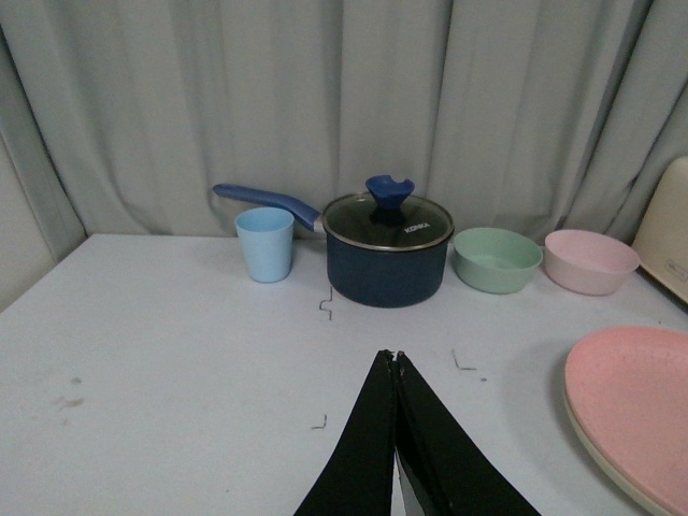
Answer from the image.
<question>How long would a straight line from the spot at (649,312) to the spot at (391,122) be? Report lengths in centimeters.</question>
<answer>41.7 centimeters</answer>
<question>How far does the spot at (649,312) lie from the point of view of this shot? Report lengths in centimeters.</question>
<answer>55.3 centimeters</answer>
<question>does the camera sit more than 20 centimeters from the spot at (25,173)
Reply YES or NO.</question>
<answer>YES</answer>
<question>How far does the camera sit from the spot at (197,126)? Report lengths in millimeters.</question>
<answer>570 millimeters</answer>
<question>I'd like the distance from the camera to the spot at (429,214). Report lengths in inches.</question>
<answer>21.9 inches</answer>
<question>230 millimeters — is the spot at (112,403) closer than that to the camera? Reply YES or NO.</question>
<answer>NO</answer>
